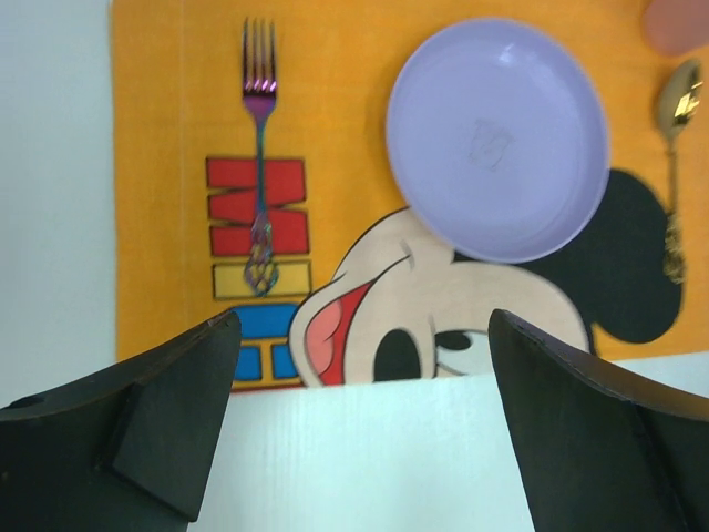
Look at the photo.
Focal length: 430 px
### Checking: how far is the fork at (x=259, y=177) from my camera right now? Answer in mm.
approx. 332 mm

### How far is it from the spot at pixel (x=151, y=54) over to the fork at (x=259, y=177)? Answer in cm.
approx. 12.0 cm

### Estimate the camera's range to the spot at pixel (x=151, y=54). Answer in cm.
approx. 31.9 cm

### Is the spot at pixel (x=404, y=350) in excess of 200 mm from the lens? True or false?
true

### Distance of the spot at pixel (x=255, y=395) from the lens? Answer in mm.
approx. 327 mm

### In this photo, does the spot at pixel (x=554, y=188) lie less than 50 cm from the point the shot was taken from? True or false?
true

